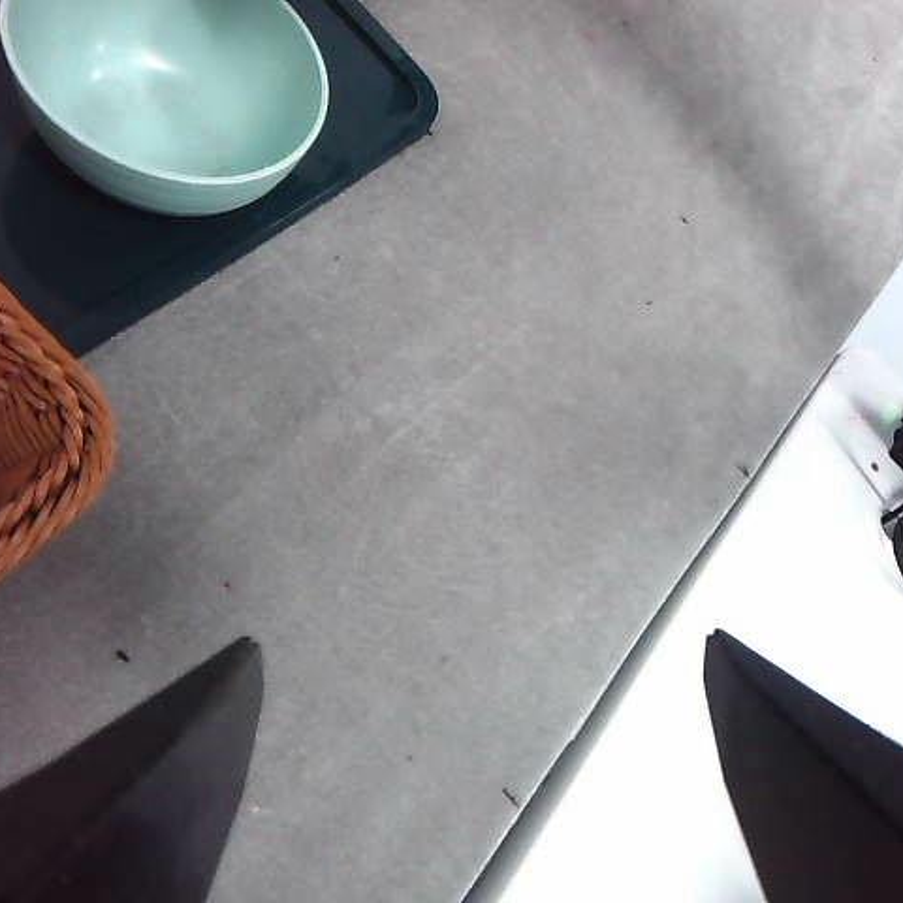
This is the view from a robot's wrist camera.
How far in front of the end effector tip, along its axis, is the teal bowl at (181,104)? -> Counting only the direction the gripper points, the teal bowl at (181,104) is ahead of the jaw tips by 313 mm.
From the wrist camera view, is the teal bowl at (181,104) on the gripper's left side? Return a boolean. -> true
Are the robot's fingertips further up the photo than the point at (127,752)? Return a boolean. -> True.
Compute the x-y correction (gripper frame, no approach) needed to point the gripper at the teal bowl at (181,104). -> To line the gripper up with the teal bowl at (181,104) in its own frame, it should move 139 mm left and 83 mm up.
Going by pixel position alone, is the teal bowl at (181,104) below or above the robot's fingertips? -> In the image, the teal bowl at (181,104) is above the robot's fingertips.
